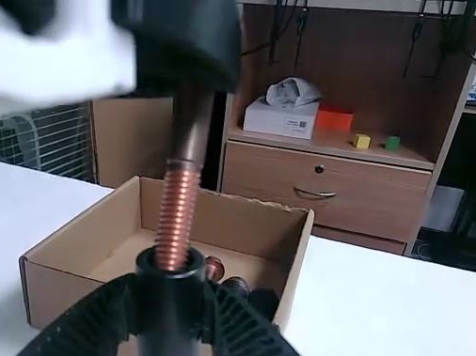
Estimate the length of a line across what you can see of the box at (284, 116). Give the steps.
Actual span ≈ 17.7 cm
Edge pixels: (246, 112), (314, 120)
Apparent span = √((314 - 246)² + (120 - 112)²) = 68 px
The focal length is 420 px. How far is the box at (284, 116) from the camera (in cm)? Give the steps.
Depth = focal length × actual span / apparent span = 420 × 17.7 / 68 = 109.3 cm
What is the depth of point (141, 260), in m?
0.121
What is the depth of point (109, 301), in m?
0.115
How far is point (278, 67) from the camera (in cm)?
125.9
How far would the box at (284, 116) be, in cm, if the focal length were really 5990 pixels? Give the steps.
Depth = focal length × actual span / apparent span = 5990 × 17.7 / 68 = 1559.2 cm
